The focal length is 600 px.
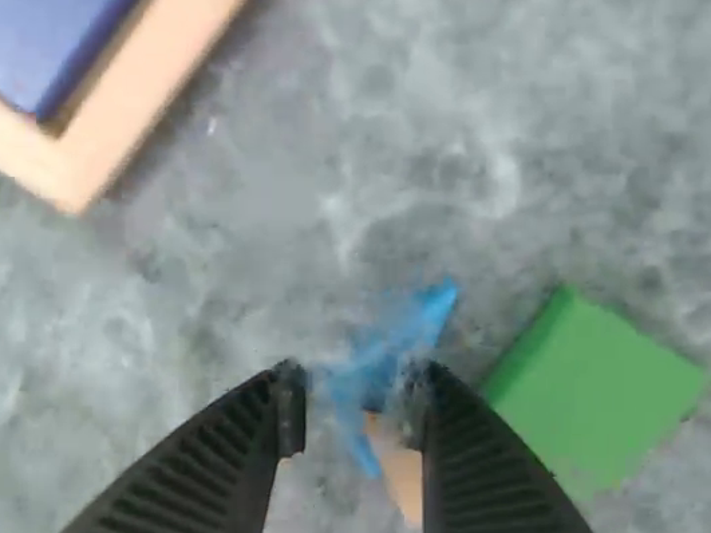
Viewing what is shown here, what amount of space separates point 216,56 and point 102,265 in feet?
0.150

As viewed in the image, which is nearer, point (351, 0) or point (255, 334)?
point (351, 0)

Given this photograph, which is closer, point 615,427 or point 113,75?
point 113,75

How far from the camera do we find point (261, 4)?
0.337 feet

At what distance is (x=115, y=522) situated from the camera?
0.269 feet

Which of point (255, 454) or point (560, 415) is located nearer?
point (255, 454)

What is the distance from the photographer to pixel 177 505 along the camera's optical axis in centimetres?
8.6

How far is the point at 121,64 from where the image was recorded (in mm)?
96

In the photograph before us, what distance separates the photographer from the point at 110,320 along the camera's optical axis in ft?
0.399

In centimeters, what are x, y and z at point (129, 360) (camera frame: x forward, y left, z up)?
(12.5, 4.7, -2.0)

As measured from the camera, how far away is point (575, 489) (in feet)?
0.433

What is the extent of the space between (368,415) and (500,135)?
0.060 metres

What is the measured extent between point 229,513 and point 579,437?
0.252ft

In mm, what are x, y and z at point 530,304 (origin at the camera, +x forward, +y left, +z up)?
(124, -36, -8)

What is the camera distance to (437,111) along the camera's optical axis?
11.0cm

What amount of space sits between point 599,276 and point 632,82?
3.7 cm

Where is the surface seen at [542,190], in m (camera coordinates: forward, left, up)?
(0.115, -0.036, 0.014)

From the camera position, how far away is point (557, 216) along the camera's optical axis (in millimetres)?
117

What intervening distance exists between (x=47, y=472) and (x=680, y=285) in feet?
0.466

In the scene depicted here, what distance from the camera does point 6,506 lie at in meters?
0.138

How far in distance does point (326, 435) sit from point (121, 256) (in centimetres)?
5.8
